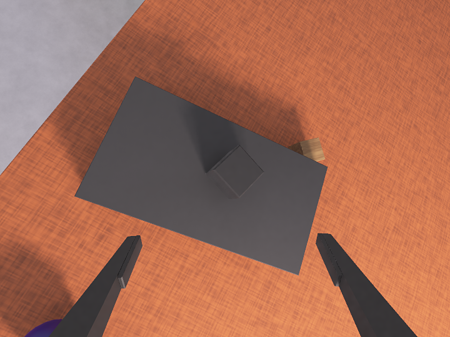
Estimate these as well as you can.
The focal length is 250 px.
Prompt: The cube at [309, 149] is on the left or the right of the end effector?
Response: right

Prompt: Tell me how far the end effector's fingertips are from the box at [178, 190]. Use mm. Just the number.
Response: 124

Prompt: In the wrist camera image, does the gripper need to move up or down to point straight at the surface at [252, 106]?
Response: up

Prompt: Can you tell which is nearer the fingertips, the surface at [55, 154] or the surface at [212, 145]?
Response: surface at [212, 145]

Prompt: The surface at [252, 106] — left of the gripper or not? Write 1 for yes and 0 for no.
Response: 0

